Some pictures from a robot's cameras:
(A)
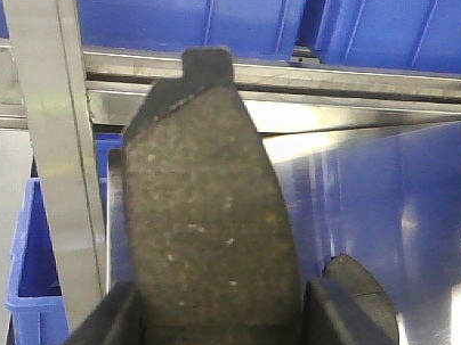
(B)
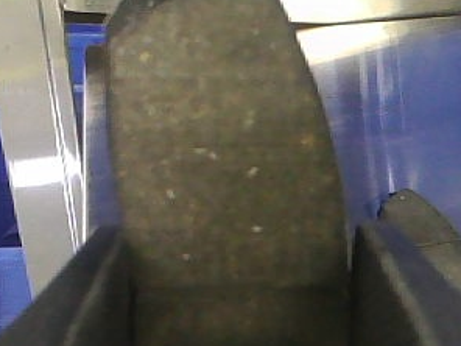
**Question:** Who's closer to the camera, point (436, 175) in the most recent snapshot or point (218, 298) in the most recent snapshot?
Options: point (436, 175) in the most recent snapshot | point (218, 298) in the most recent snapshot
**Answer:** point (218, 298) in the most recent snapshot

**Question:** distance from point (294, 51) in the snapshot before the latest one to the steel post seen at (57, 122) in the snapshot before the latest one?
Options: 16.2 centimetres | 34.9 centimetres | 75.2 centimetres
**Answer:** 34.9 centimetres

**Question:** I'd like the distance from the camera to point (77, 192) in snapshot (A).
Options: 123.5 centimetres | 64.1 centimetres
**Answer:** 64.1 centimetres

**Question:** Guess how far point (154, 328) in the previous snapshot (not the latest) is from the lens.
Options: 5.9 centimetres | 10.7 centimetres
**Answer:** 10.7 centimetres

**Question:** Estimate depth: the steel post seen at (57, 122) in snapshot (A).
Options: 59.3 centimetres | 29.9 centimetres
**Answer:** 59.3 centimetres

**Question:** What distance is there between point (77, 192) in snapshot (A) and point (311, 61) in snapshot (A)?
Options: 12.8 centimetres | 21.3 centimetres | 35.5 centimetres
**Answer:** 35.5 centimetres

